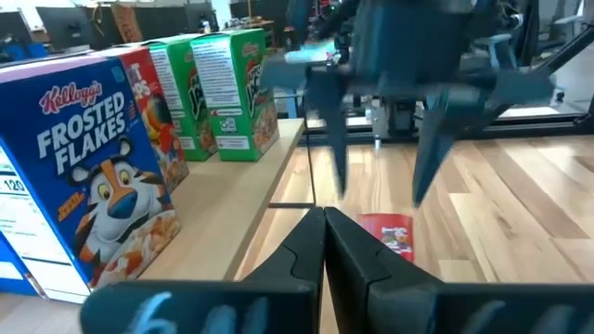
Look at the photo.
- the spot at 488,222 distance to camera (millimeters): 399
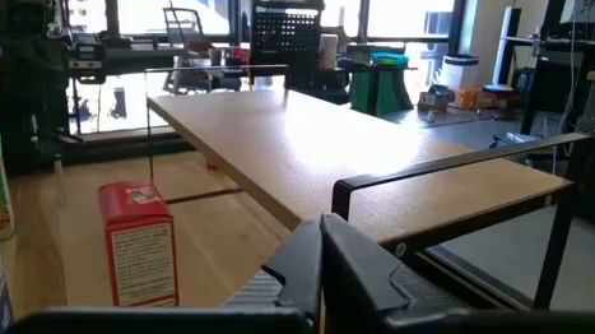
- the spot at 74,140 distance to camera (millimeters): 731
